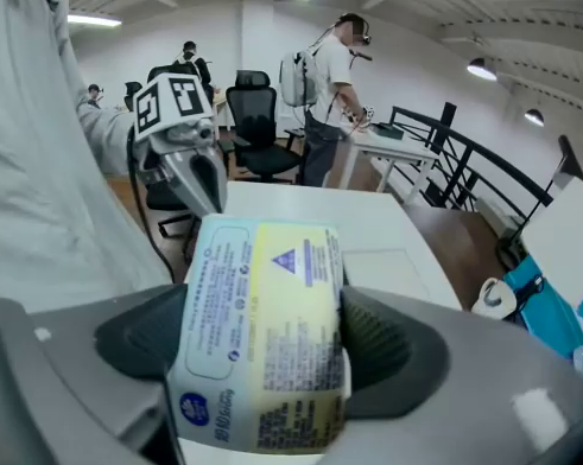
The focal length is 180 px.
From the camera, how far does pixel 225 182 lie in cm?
24.0

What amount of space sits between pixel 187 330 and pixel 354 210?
53.0 cm

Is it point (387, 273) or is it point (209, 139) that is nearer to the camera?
point (209, 139)

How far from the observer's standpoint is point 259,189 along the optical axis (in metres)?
0.564

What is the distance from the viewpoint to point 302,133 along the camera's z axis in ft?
4.650

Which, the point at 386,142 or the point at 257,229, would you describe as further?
the point at 386,142

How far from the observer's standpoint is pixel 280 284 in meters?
0.091

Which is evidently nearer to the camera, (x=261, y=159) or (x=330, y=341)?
(x=330, y=341)

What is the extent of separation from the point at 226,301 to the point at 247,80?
174.6 cm

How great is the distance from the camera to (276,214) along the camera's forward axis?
0.489m

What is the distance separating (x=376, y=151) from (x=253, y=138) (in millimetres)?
1060

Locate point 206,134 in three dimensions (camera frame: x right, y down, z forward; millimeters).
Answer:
(-117, -134, 206)

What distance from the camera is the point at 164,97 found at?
135 mm

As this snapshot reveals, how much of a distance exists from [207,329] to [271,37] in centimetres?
366.7

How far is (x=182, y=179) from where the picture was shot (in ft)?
0.597

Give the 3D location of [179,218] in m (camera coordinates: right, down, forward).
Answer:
(-0.872, -0.086, 1.243)

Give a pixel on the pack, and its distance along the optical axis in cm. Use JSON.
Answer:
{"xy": [261, 337], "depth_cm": 7.9}

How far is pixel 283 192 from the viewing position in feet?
1.843
